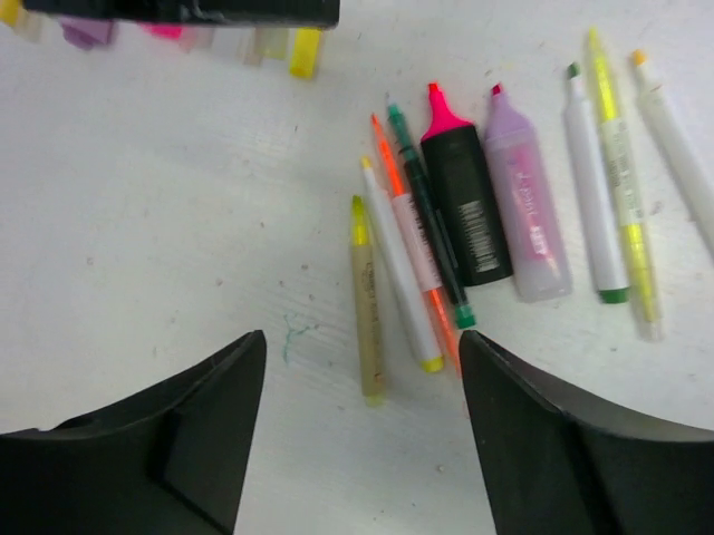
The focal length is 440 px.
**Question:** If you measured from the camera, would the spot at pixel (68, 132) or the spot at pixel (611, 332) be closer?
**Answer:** In this photo, of the spot at pixel (68, 132) and the spot at pixel (611, 332), the one closer to the camera is the spot at pixel (611, 332).

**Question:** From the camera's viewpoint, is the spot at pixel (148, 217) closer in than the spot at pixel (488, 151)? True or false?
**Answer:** False

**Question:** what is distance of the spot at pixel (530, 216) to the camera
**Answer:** Seen from the camera, the spot at pixel (530, 216) lies at a depth of 19.7 cm.

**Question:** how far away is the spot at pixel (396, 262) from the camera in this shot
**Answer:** The spot at pixel (396, 262) appears at a camera distance of 21.9 cm.

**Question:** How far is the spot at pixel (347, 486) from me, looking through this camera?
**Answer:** The spot at pixel (347, 486) appears at a camera distance of 22.7 cm.

